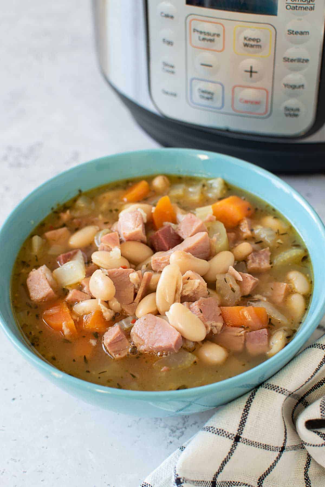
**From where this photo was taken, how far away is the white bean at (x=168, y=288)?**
From the viewpoint of this photo, the white bean at (x=168, y=288) is 13.2 in away.

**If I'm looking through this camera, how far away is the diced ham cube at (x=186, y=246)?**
Along the camera's viewing axis, the diced ham cube at (x=186, y=246) is 14.1 in out.

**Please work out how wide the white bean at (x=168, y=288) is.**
The width of the white bean at (x=168, y=288) is 0.4 in.

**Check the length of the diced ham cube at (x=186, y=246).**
Along its longest axis, the diced ham cube at (x=186, y=246) measures 1.1 in.

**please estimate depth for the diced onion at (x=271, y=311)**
From the lens, the diced onion at (x=271, y=311) is about 13.4 in away.

